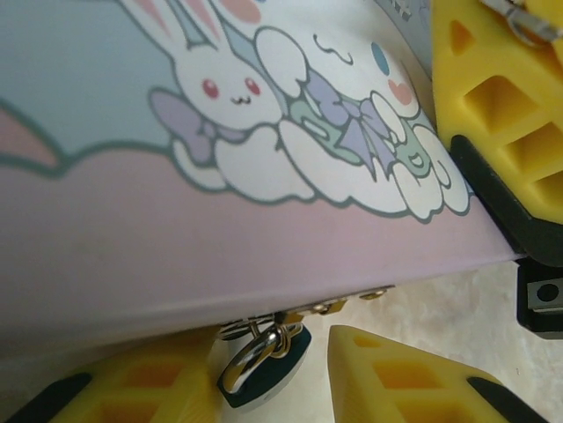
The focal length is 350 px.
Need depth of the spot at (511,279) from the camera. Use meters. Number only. 0.311
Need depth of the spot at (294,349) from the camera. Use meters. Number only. 0.084
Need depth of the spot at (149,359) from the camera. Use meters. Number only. 0.071
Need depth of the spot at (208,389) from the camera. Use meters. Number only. 0.071
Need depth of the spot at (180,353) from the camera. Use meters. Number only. 0.073
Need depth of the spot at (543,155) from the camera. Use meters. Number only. 0.071
